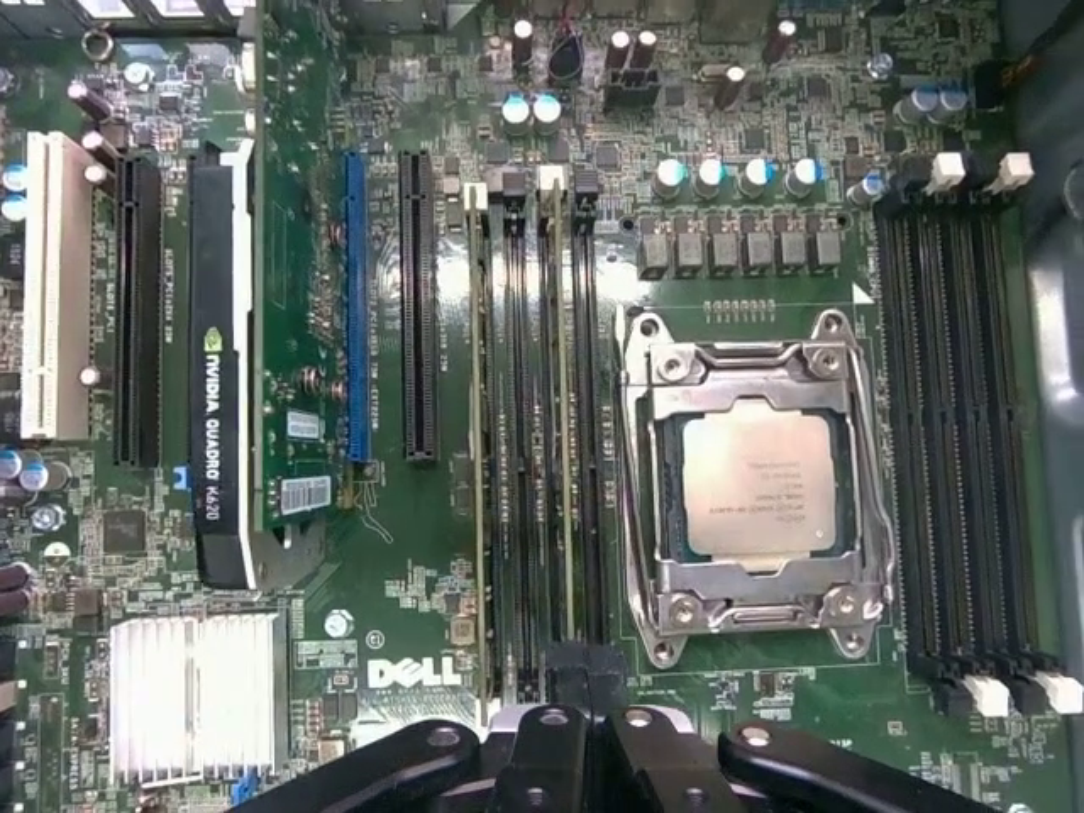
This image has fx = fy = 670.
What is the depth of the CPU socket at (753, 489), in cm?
19.1
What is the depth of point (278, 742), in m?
0.183
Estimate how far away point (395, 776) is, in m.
0.095
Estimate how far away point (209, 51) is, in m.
0.204
